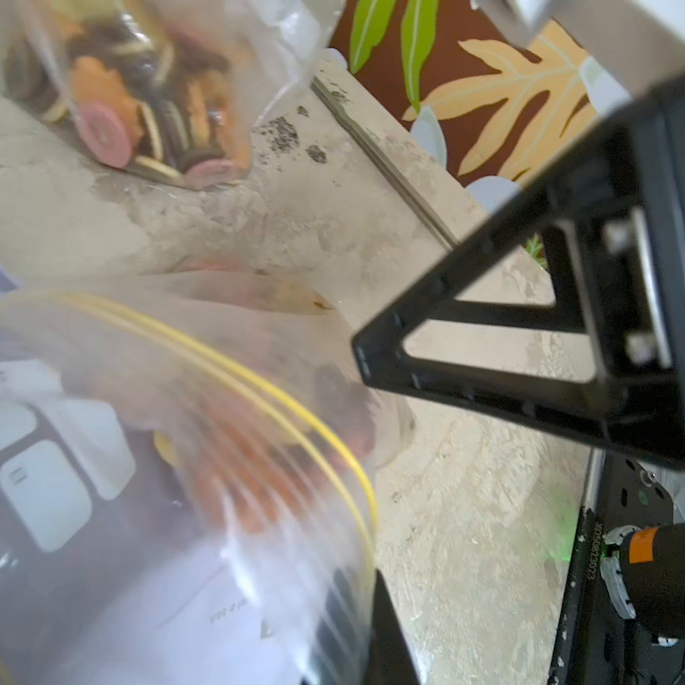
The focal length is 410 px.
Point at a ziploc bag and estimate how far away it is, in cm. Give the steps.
Position in the image: (153, 80)
Opposite edges: (9, 94), (290, 94)
Apparent size = 290 − 9 = 281 px
Physical size ≈ 16.5 cm
Distance from the camera = focal length × physical size ÷ apparent size = 410 × 16.5 ÷ 281 = 24.1 cm
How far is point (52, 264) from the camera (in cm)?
21.0
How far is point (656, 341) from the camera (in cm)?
7.8
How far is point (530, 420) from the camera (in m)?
0.100
